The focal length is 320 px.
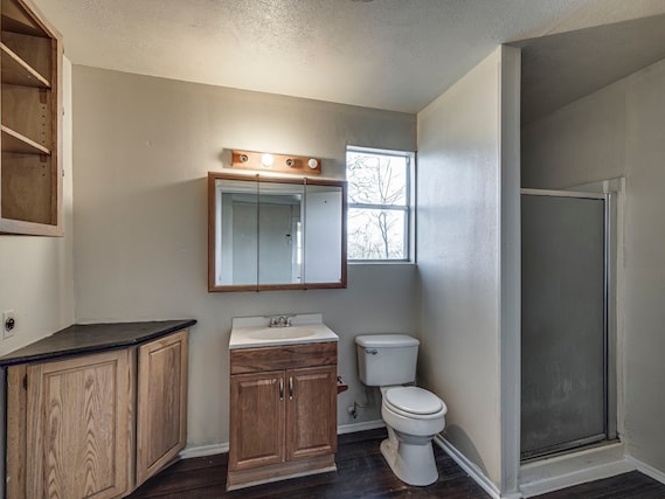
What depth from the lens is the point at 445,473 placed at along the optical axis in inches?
79.2

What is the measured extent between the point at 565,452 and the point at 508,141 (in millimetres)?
2090

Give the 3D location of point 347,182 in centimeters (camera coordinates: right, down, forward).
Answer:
(13, -53, 254)

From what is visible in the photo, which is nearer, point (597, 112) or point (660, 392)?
point (660, 392)

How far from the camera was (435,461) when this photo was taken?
7.03 ft

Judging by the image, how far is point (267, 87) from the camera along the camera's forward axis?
7.64ft

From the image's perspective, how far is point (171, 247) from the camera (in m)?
2.25

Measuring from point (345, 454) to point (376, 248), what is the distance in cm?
154

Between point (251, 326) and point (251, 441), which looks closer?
point (251, 441)

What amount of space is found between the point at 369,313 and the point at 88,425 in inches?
72.6

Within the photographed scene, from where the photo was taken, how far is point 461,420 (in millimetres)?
2114

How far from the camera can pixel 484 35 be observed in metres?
1.71

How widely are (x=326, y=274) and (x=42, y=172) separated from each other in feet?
5.59

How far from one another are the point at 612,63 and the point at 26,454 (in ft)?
12.6

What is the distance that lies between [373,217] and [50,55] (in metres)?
2.13

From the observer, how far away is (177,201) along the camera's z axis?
2.26 metres

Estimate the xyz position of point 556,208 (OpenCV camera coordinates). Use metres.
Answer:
(1.55, -0.28, 2.15)

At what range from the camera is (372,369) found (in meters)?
2.38

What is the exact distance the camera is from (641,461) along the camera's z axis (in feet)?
6.49

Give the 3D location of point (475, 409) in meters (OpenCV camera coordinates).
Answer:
(0.90, 1.01, 1.98)
